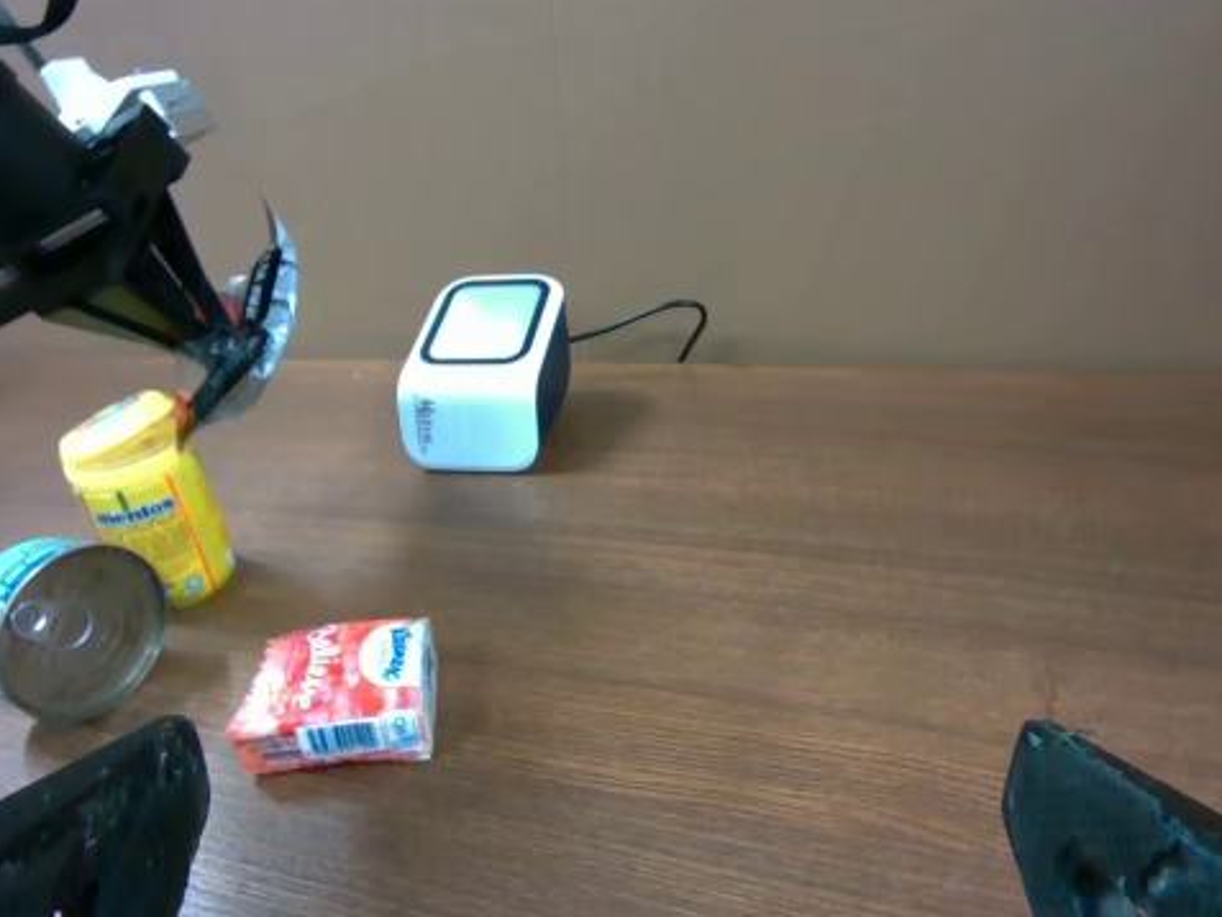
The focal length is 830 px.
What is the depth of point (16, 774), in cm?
33.3
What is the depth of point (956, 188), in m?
0.540
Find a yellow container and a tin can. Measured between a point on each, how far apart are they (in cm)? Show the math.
Yellow container: pixel (134, 472), depth ≈ 38.1 cm
Tin can: pixel (60, 608), depth ≈ 33.8 cm
Difference in the image plane ≈ 5.5 cm
Depth difference = 38.1 - 33.8 = 4.3 cm
Distance = sqrt(difference in the image plane^2 + depth difference^2) = sqrt(5.5^2 + 4.3^2) = 7.0 cm
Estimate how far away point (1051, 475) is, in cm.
45.4
